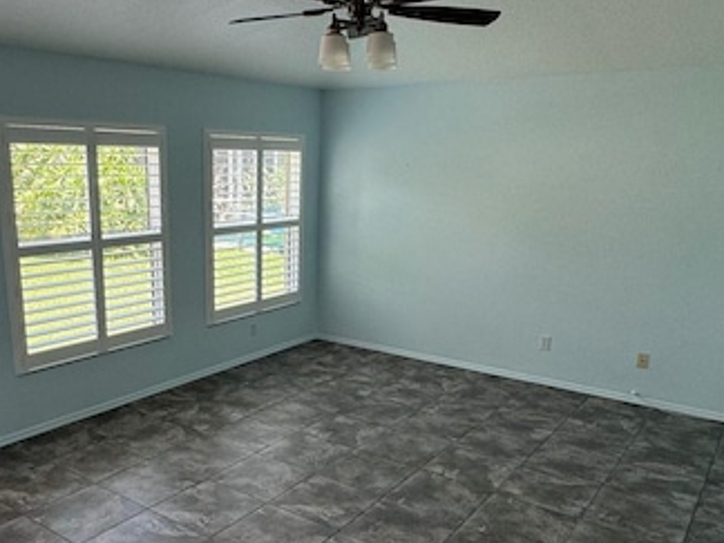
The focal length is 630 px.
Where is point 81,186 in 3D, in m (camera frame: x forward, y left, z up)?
(4.24, 1.97, 0.58)

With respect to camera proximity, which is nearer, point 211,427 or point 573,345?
point 211,427

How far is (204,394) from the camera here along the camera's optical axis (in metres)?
5.04

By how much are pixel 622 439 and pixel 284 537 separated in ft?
8.80

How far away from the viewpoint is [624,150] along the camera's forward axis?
5329 millimetres

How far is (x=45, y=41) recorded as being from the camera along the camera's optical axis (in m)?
3.66

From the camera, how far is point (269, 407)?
4.81 metres

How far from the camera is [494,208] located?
5854 mm

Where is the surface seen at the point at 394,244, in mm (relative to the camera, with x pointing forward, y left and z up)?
(6357, -263, 223)

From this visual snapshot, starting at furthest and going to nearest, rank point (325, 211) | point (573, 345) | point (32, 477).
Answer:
1. point (325, 211)
2. point (573, 345)
3. point (32, 477)

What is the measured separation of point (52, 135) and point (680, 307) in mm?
4735

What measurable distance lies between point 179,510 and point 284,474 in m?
0.72

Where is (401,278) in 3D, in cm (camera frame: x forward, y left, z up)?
(635, -33, -10)

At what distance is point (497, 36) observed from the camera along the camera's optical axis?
4.00m

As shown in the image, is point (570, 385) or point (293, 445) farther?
point (570, 385)

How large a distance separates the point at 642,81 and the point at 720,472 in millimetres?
2816

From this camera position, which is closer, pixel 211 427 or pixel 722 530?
pixel 722 530

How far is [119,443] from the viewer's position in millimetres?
4010

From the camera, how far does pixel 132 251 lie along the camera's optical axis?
4.65m

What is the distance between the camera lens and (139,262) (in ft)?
15.5

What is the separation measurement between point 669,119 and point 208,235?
3.59 m

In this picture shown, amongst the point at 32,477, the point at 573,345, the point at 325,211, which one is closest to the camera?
the point at 32,477

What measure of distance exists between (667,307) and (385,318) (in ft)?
7.96
